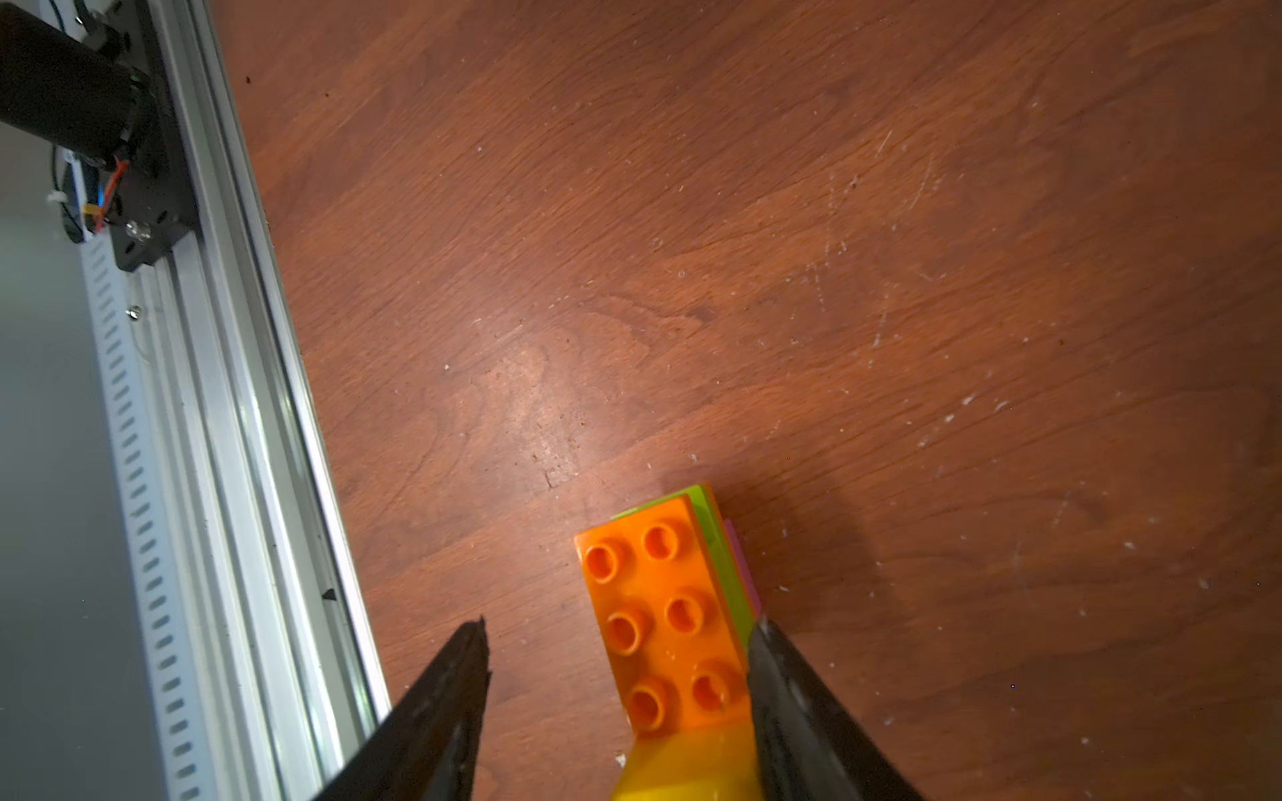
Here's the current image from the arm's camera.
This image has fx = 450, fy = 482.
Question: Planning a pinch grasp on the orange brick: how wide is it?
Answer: Around 0.030 m across.

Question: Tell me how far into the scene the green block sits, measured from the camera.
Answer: The depth is 0.107 m.

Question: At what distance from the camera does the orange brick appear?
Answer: About 0.104 m.

